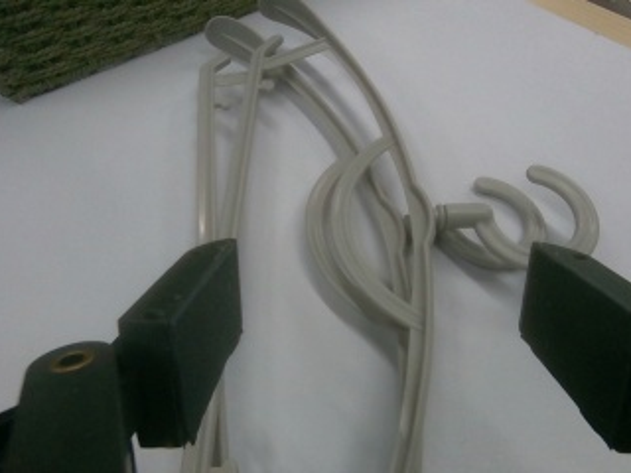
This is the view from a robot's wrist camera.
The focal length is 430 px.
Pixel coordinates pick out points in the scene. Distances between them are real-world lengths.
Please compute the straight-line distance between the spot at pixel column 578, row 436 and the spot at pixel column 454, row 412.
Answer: approx. 5.3 cm
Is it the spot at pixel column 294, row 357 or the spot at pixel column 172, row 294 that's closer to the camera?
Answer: the spot at pixel column 172, row 294
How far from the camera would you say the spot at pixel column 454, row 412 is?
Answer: approx. 18.3 cm
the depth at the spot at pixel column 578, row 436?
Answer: approx. 17.4 cm
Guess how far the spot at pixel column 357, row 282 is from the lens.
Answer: approx. 21.2 cm
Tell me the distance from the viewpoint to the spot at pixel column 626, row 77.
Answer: approx. 32.1 cm
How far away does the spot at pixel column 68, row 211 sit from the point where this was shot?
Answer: approx. 26.0 cm
